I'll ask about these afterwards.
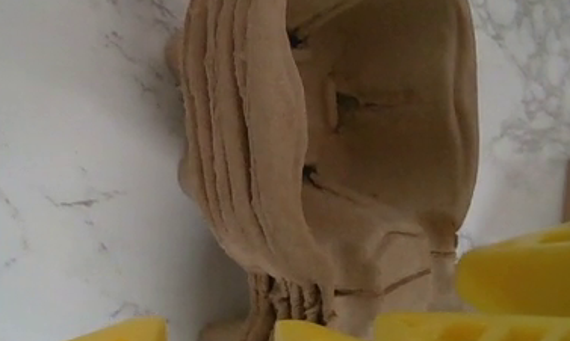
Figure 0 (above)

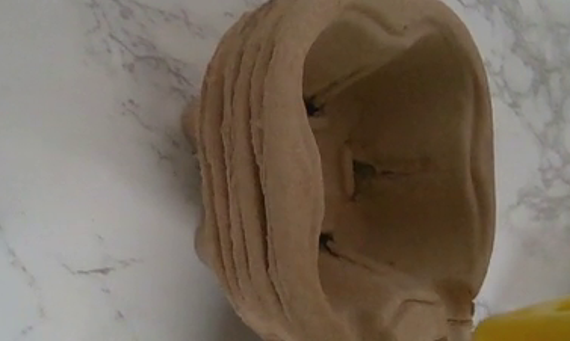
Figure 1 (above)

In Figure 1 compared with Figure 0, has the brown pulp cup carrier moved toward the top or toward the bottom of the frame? toward the bottom
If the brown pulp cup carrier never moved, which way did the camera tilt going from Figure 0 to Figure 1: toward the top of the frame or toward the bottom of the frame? toward the top of the frame
